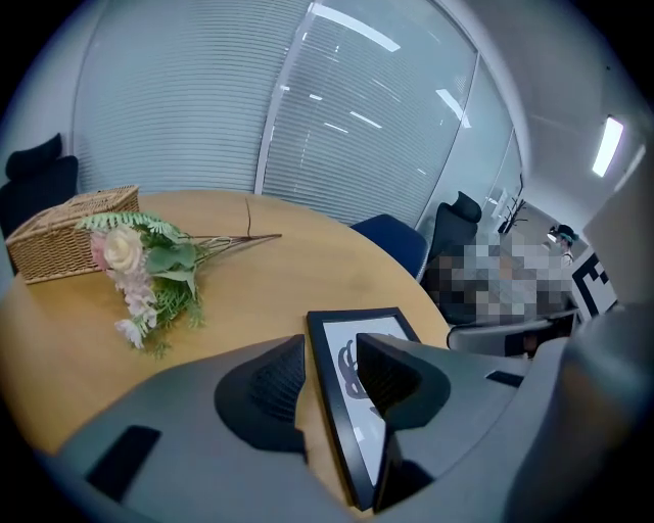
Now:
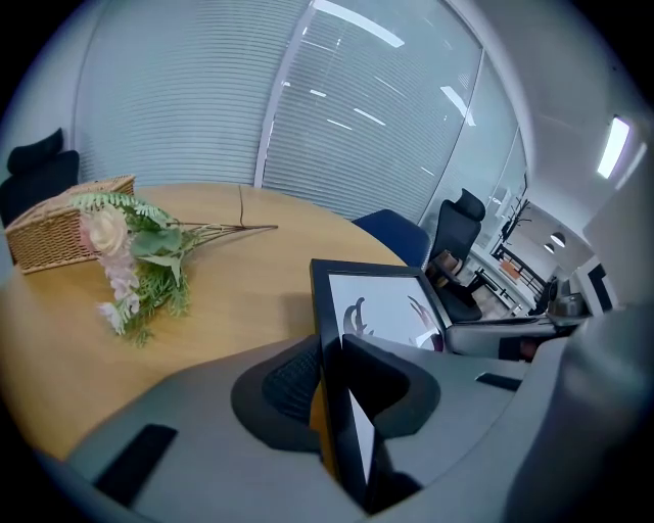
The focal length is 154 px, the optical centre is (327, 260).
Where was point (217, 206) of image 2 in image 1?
[220, 215]
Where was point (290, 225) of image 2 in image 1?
[295, 234]
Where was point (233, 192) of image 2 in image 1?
[235, 199]
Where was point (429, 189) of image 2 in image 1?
[426, 192]
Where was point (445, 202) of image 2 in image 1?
[441, 205]
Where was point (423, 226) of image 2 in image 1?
[420, 228]
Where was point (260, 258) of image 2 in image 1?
[268, 268]
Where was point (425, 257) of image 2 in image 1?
[423, 260]
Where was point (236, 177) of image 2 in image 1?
[236, 183]
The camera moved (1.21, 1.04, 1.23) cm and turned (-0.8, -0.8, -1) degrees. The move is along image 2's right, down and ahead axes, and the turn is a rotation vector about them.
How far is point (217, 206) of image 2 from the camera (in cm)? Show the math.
Same point in image 1: (220, 215)
Lens distortion: too large to triangulate
Estimated depth ≈ 33.0 cm
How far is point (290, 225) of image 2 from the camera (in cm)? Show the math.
Same point in image 1: (295, 234)
Lens distortion: small
Without the rotation = (295, 234) rotated by (0.8, 0.8, 1) degrees = (298, 231)
Shift in x = 298 - 290 = 8 px, too small to triangulate
Estimated depth ≈ 35.7 cm
